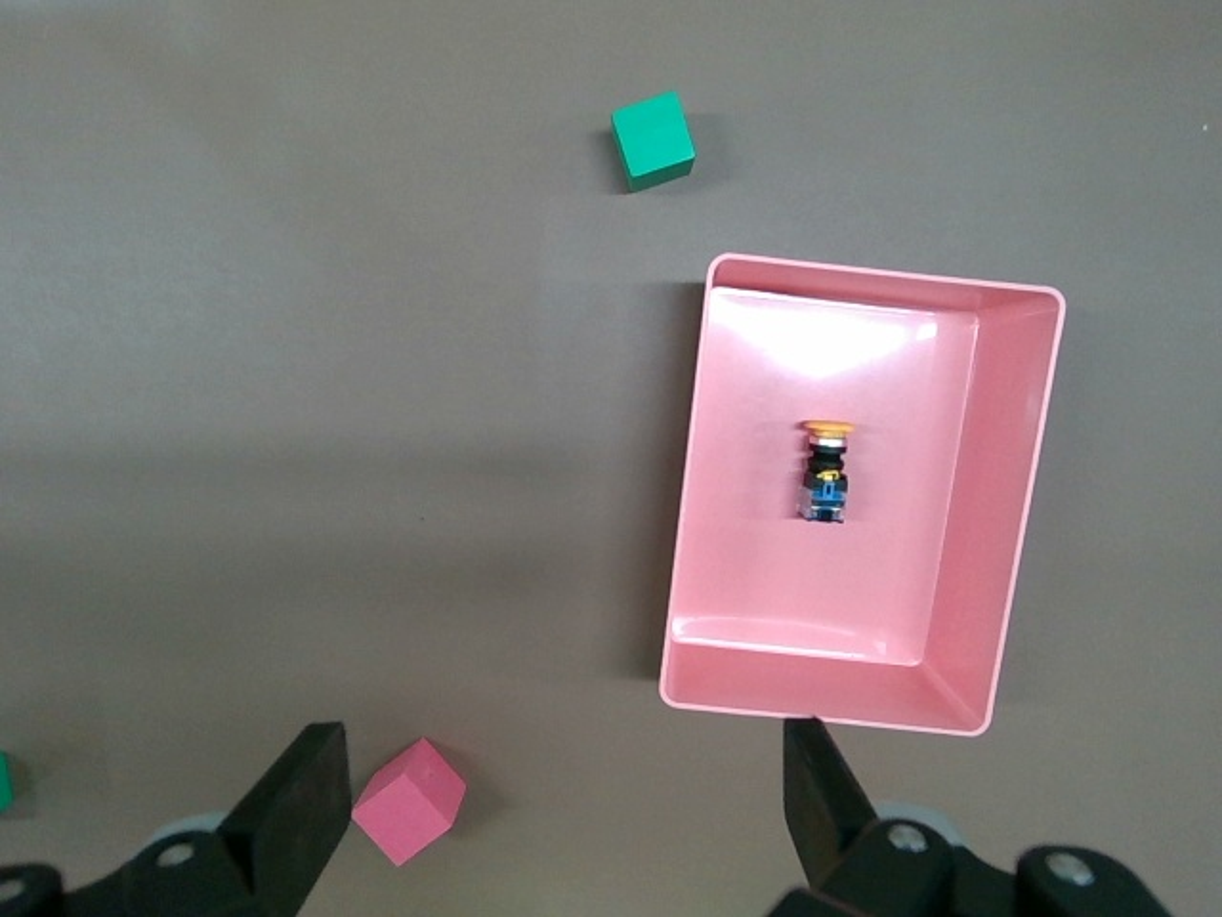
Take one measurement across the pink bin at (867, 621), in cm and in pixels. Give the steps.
True size: about 25.1 cm
Opposite edges: (686, 476), (1025, 516)
Size in the image = sqrt((1025 - 686)^2 + (516 - 476)^2) = 341 px
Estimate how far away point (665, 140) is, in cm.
52.8
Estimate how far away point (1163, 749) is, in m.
0.636
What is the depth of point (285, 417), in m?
0.614
